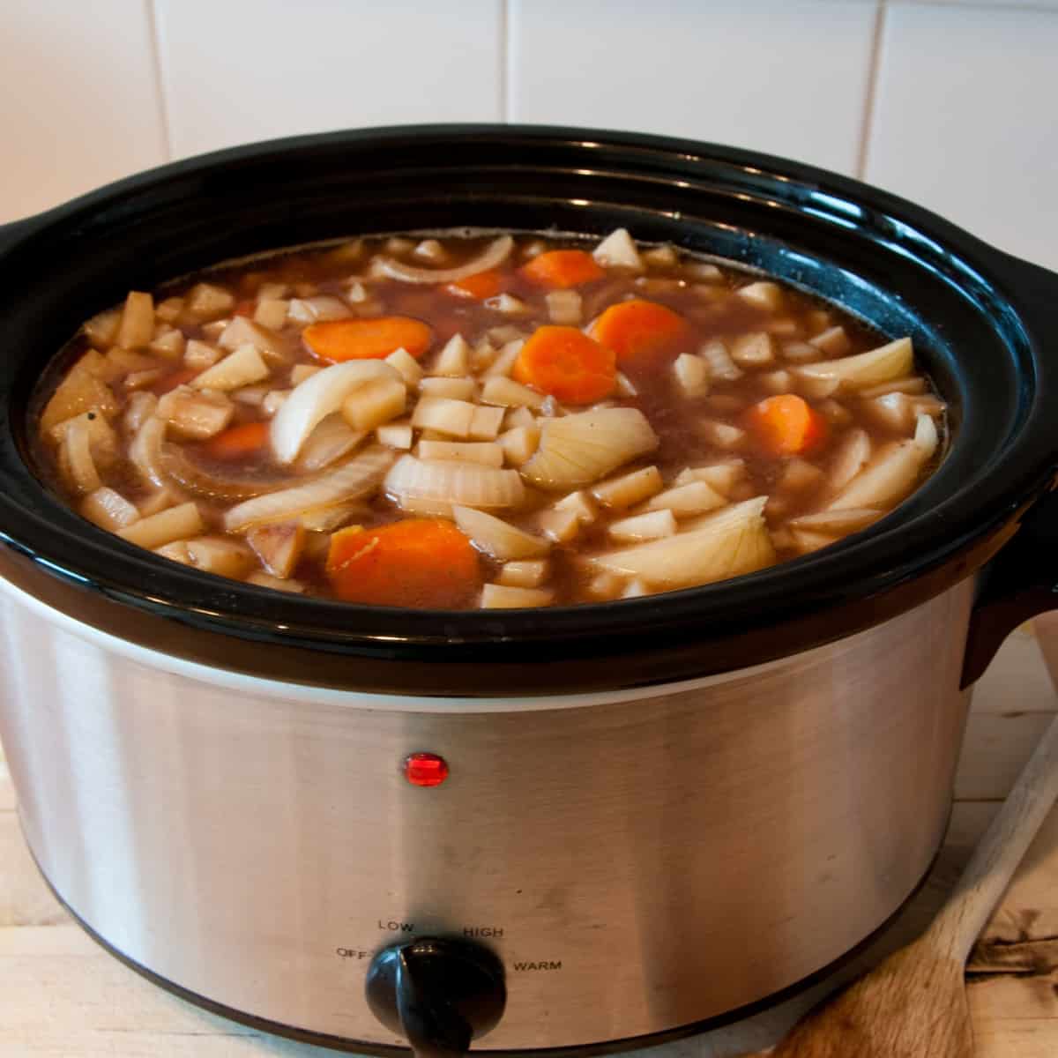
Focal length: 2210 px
### What's the depth to the sliced onion seen at [700, 551] (millimetres)?
562 mm.

### i need the depth for the white onion strip seen at [316, 492]
Measure in millimetres.
602 mm.

### What does the carrot slice seen at [404, 565] measure lengthwise (millimetres)?
39 mm.

### The diced potato cube seen at [462, 451] — how long is it (millimetres)?
24 mm.

### Estimate how far from the lens the diced potato cube seen at [462, 451] is. Measure in millimetres.
619 mm.

